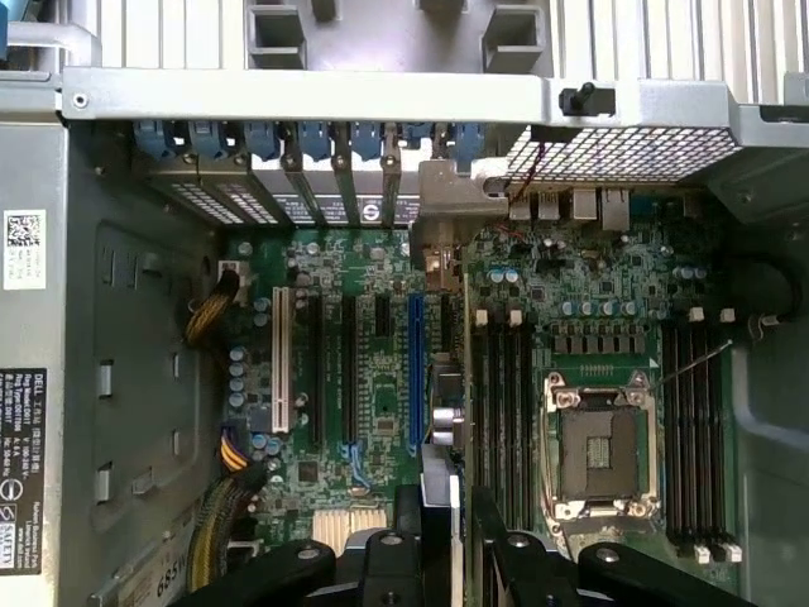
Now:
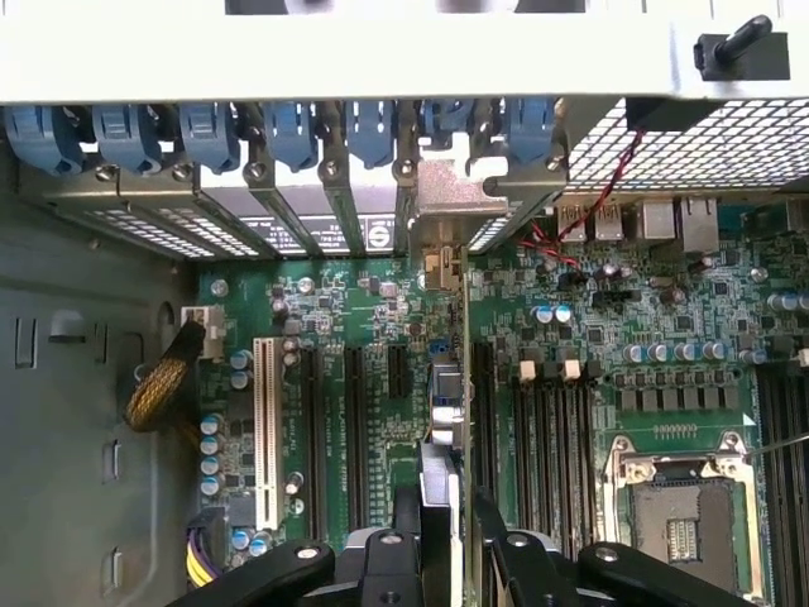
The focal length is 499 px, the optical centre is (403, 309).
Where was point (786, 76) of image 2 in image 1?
[613, 114]
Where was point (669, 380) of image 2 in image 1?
[593, 330]
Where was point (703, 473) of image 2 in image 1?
[616, 402]
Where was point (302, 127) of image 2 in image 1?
[322, 131]
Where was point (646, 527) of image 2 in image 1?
[570, 442]
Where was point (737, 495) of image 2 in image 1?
[641, 419]
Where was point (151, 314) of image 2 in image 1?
[196, 264]
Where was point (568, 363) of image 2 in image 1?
[512, 312]
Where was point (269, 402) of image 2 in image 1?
[284, 337]
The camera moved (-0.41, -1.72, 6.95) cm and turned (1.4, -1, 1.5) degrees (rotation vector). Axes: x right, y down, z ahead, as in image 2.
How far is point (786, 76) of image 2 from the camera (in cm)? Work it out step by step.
In image 1: (613, 114)
Lens distortion: small
With the camera's turn undone = (613, 114) rotated by (-1.4, 1, -1.5) degrees = (616, 121)
Disparity in x = 616 - 786 = -170 px
Pixels from centre = 616 - 403 = 213 px
Depth = (focal length * move right - pixels from centre * move ahead) / disparity = (499 * (-0.41) - 213 * 6.95) / (-170) = (-204.59 - 1480.35) / (-170) = -1684.94 / (-170) = 9.9 cm
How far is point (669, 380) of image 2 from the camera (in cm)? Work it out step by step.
In image 1: (593, 330)
Lens distortion: small
With the camera's turn undone = (593, 330) rotated by (-1.4, 1, -1.5) degrees = (604, 337)
Disparity in x = 604 - 669 = -65 px
Pixels from centre = 604 - 403 = 201 px
Depth = (focal length * move right - pixels from centre * move ahead) / disparity = (499 * (-0.41) - 201 * 6.95) / (-65) = (-204.59 - 1396.95) / (-65) = -1601.54 / (-65) = 24.6 cm
